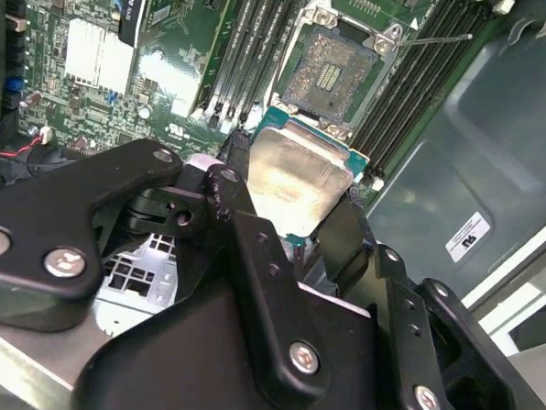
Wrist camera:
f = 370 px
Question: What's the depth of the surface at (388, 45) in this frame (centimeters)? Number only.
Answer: 25.3

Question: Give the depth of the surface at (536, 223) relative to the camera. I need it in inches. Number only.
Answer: 6.8

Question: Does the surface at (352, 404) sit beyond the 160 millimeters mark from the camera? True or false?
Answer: false

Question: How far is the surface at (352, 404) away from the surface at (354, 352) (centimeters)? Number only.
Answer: 1.4

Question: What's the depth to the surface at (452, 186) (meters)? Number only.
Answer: 0.244

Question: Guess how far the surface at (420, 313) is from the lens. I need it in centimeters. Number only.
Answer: 9.3

